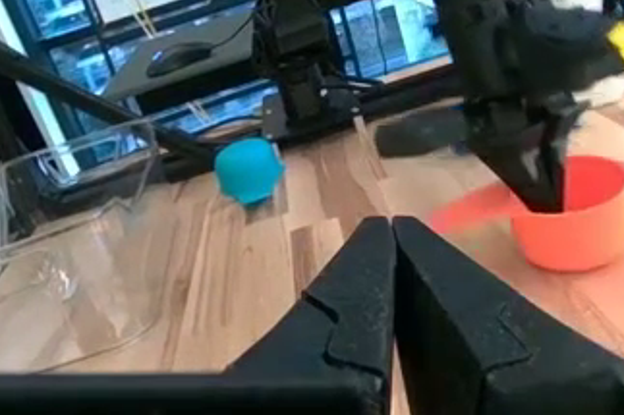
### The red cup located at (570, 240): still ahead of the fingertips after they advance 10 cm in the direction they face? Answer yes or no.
yes

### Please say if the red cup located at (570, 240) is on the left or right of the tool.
right

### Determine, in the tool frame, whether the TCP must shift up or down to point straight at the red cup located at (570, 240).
down

